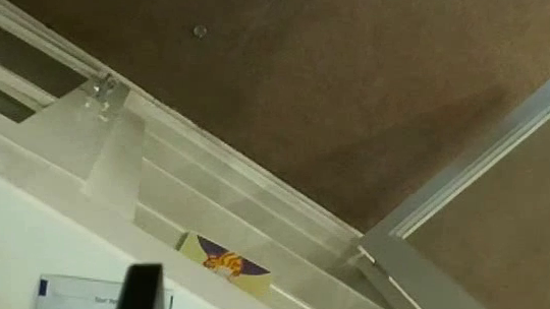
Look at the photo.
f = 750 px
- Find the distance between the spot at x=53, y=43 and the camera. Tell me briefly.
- The spot at x=53, y=43 lies at roughly 48.4 inches from the camera.
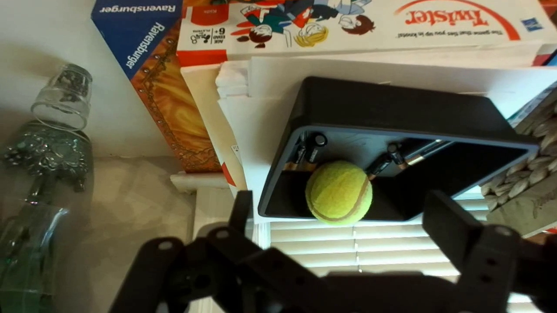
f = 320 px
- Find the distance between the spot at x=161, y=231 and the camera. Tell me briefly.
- The spot at x=161, y=231 lies at roughly 18.8 inches from the camera.
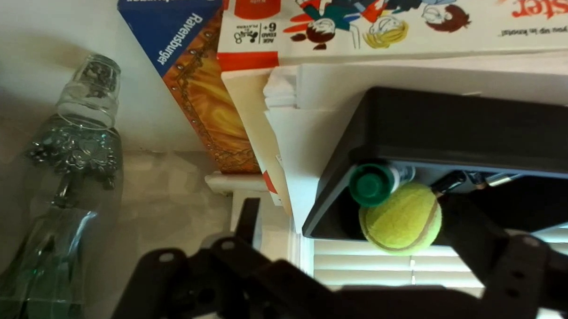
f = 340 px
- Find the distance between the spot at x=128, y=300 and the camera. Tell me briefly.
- The spot at x=128, y=300 lies at roughly 3.6 inches from the camera.
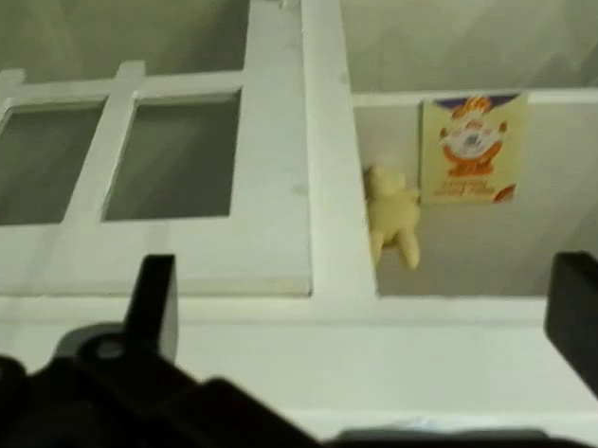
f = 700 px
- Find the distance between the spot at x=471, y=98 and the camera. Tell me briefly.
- The spot at x=471, y=98 lies at roughly 27.4 inches from the camera.
